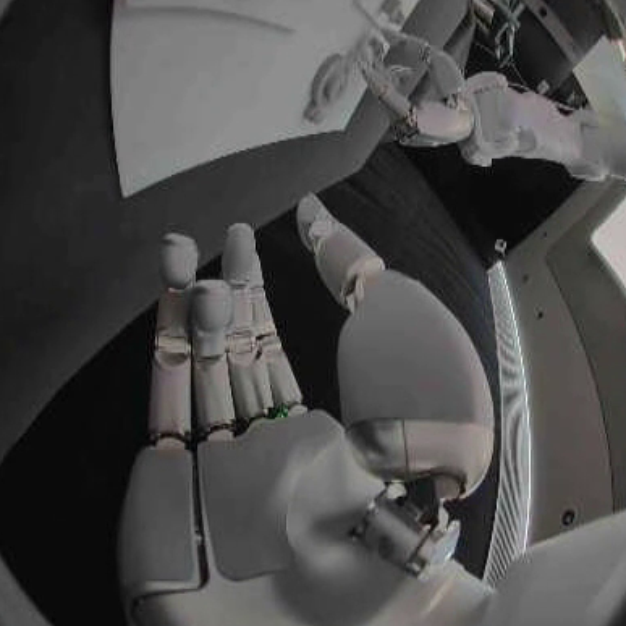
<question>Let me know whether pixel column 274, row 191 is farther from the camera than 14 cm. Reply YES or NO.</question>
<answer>YES</answer>
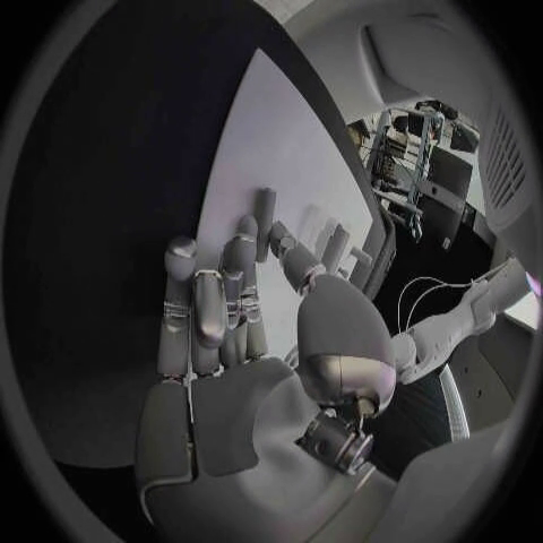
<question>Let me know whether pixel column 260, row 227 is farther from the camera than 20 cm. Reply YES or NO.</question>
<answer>NO</answer>
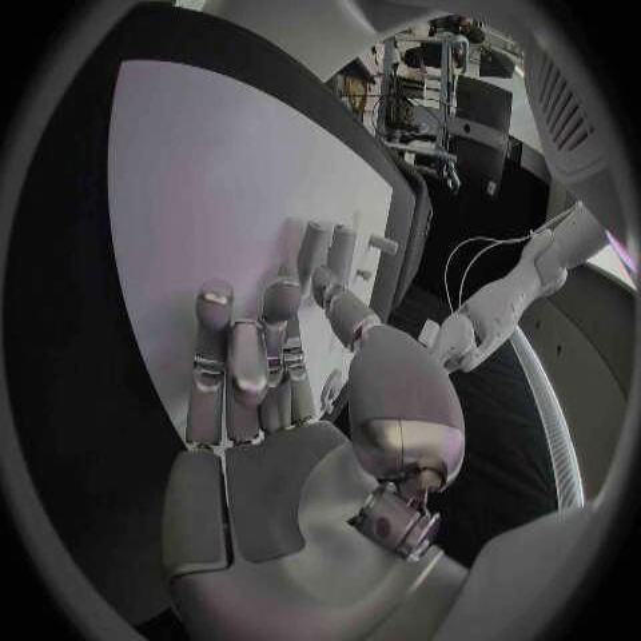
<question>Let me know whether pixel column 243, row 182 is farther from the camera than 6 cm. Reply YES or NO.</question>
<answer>YES</answer>
